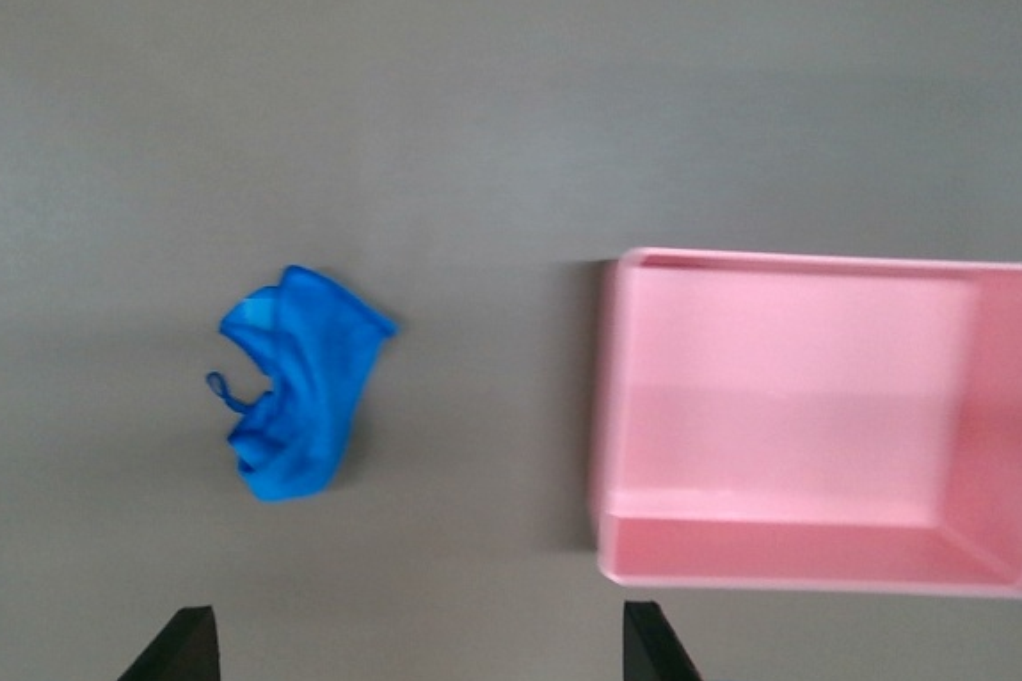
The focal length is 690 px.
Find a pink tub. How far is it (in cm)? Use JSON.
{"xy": [814, 416], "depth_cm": 57.4}
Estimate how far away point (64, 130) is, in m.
0.540
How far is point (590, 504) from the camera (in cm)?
59.1
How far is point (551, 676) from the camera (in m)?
0.622
